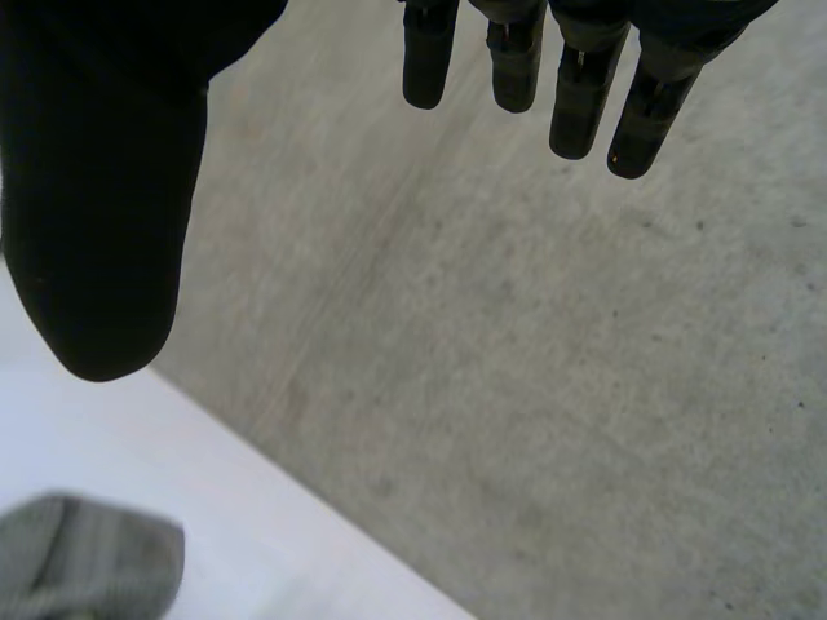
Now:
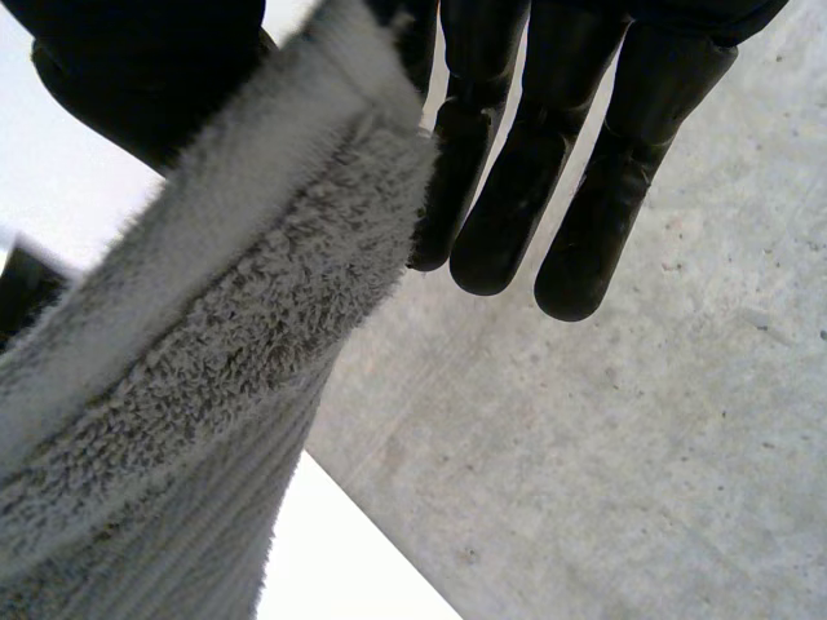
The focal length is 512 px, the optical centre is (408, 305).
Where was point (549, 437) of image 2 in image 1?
[453, 359]
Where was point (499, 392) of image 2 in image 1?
[398, 320]
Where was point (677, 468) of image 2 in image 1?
[576, 371]
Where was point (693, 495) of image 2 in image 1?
[592, 395]
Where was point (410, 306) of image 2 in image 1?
[296, 242]
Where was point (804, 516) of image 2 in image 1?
[689, 398]
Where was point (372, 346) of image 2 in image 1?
[261, 289]
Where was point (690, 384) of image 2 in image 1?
[583, 288]
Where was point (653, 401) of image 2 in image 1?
[549, 309]
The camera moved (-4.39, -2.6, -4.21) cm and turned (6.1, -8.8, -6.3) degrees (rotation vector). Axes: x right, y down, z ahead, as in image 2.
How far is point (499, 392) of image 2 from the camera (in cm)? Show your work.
Match in image 1: (398, 320)
Lens distortion: small
With the camera's turn undone = (398, 320) rotated by (-6.1, 8.8, 6.3) degrees = (473, 378)
Disparity in x = 473 - 499 = -26 px
Pixels from centre = 473 - 408 = 65 px
Depth = (focal length × move right - pixels from centre × move ahead) / disparity = (512 × (-4.39) - 65 × (-4.21)) / (-26) = (-2247.68 - (-273.65)) / (-26) = -1974.03 / (-26) = 75.9 cm
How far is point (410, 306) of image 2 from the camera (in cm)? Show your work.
Match in image 1: (296, 242)
Lens distortion: small
With the camera's turn undone = (296, 242) rotated by (-6.1, 8.8, 6.3) degrees = (381, 290)
Disparity in x = 381 - 410 = -29 px
Pixels from centre = 381 - 408 = -27 px
Depth = (focal length × move right - pixels from centre × move ahead) / disparity = (512 × (-4.39) - (-27) × (-4.21)) / (-29) = (-2247.68 - 113.67) / (-29) = -2361.35 / (-29) = 81.4 cm
